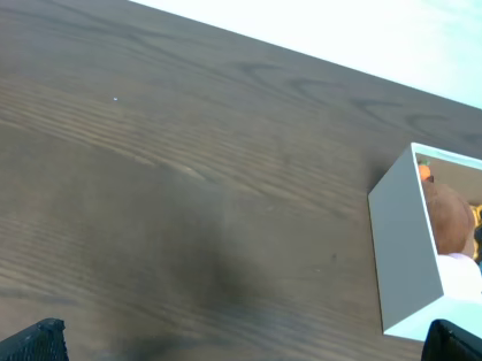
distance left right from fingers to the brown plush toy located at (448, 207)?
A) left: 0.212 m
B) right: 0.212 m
B

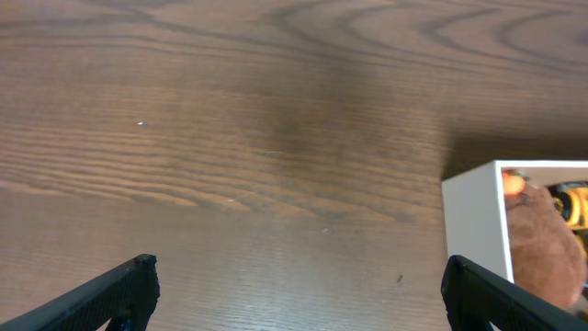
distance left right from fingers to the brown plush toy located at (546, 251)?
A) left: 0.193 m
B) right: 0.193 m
B

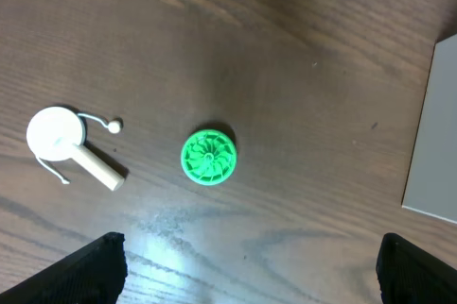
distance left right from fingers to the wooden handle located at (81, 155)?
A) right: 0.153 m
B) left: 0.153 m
B

